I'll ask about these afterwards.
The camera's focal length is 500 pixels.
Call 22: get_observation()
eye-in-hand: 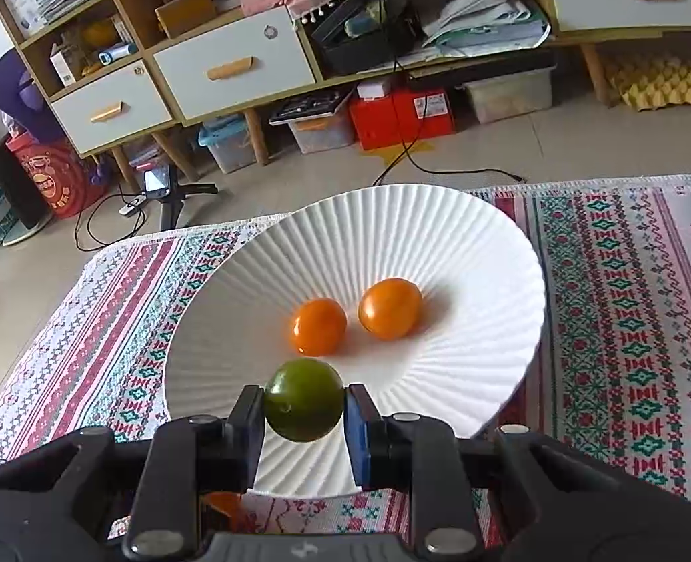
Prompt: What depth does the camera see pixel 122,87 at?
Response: It's roughly 110.8 cm from the lens.

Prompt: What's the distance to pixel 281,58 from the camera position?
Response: Maybe 102.0 cm.

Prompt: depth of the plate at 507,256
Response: I'd estimate 24.8 cm.

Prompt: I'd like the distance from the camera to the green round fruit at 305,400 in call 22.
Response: Around 12.7 cm.

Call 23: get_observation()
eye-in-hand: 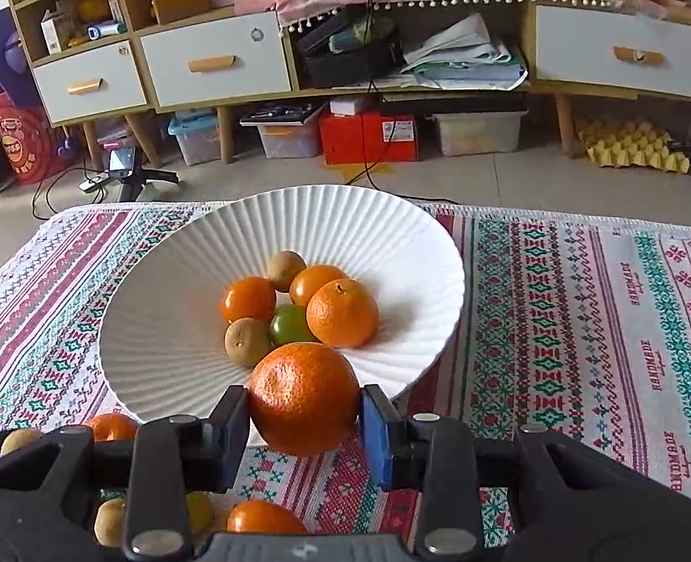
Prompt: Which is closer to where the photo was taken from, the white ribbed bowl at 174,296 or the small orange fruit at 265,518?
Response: That's the small orange fruit.

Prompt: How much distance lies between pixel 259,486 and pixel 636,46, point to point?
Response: Around 108.1 cm.

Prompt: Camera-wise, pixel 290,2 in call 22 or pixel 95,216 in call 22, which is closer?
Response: Pixel 290,2 in call 22 is nearer.

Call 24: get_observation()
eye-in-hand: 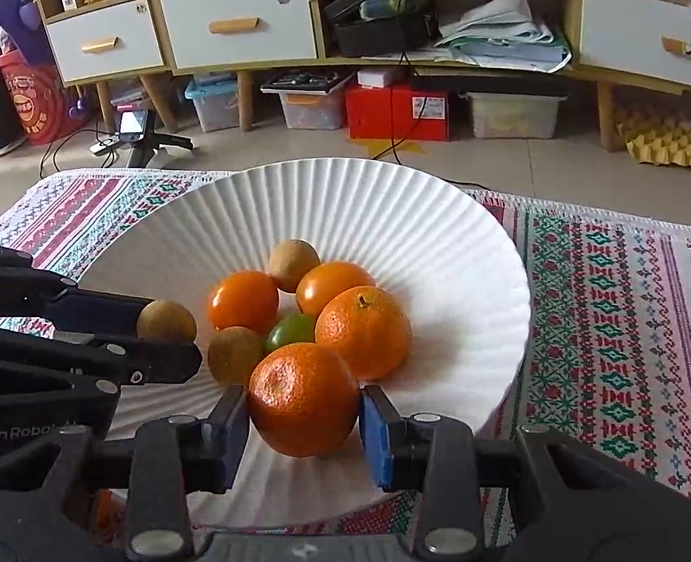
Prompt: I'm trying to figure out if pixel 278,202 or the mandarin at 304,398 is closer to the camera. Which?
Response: It looks like the mandarin at 304,398 is nearer.

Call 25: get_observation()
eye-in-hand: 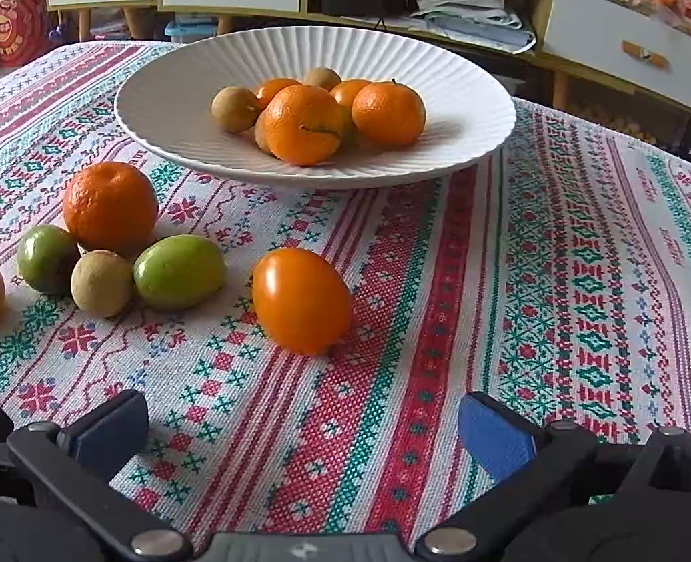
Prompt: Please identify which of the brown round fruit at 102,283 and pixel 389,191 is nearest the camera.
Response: The brown round fruit at 102,283 is closer to the camera.

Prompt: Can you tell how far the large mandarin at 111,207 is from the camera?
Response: 17.8 cm from the camera.

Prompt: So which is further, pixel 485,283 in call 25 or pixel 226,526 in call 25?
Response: It would be pixel 485,283 in call 25.

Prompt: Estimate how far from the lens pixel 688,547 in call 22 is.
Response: 4.8 cm, roughly.

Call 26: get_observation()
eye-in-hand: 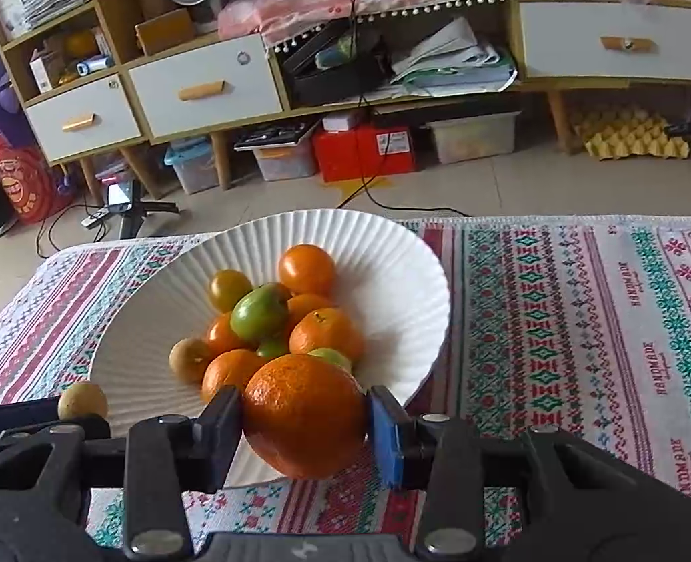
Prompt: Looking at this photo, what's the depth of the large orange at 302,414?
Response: 12.1 cm, roughly.

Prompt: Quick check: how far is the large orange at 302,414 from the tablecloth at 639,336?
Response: About 22.6 cm apart.

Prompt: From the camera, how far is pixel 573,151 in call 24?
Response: That's 99.7 cm.

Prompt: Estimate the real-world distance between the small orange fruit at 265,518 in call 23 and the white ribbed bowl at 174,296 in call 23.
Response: Estimated: 16.9 cm.

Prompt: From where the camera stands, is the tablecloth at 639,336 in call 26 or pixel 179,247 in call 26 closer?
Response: It's the tablecloth at 639,336 in call 26.

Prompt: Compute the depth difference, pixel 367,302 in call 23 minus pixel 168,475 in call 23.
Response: Roughly 18.1 cm.

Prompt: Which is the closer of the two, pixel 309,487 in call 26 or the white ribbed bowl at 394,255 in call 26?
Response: Pixel 309,487 in call 26 is closer to the camera.

